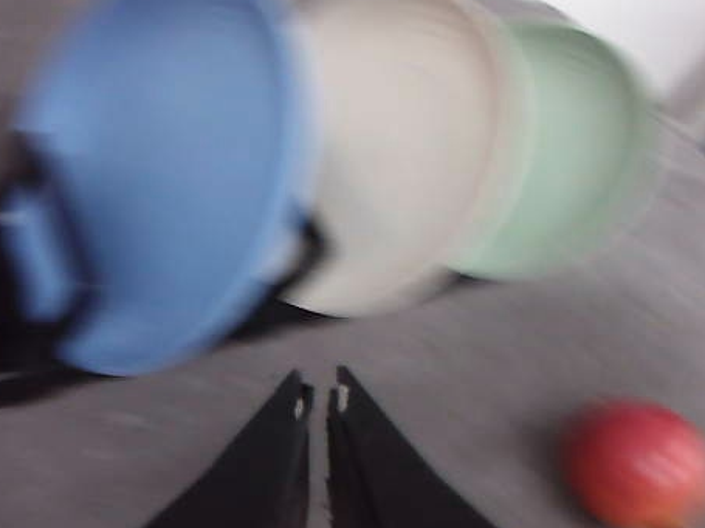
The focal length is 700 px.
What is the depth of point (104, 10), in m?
0.376
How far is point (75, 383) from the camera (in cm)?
35.3
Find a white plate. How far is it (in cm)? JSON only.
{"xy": [400, 147], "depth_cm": 43.5}
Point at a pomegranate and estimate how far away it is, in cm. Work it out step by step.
Position in the image: (640, 466)
Edge pixels: (606, 525), (671, 411)
Size in the image = sqrt((671 - 606)**2 + (525 - 411)**2) = 131 px
Real size ~ 7.9 cm
Depth = focal length * real size / size in the image = 700 * 7.9 / 131 = 42.2 cm
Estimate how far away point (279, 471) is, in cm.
7.7
